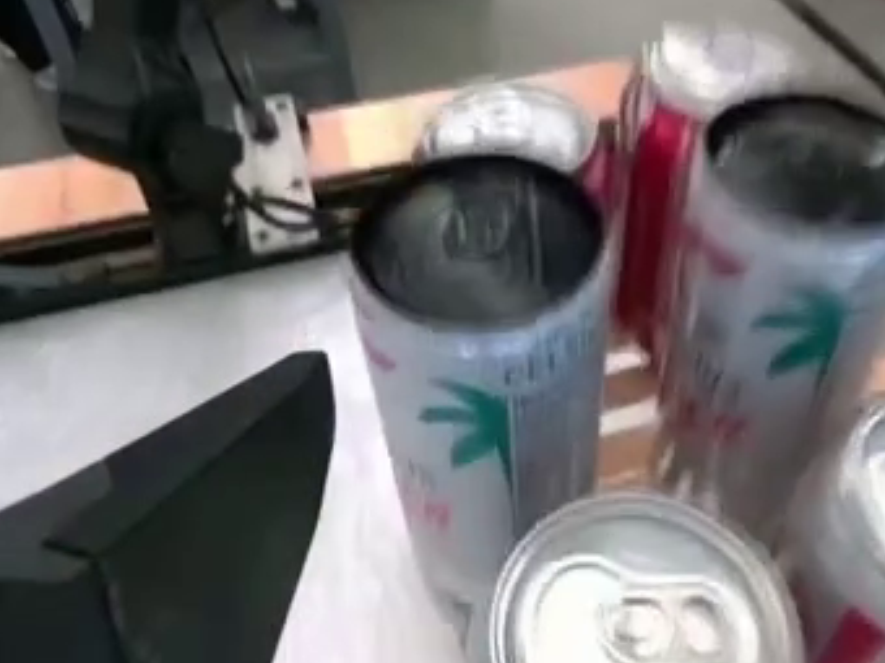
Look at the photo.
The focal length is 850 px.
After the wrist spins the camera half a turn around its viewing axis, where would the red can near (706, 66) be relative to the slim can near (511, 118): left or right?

left

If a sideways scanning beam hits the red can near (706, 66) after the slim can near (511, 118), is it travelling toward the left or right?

right

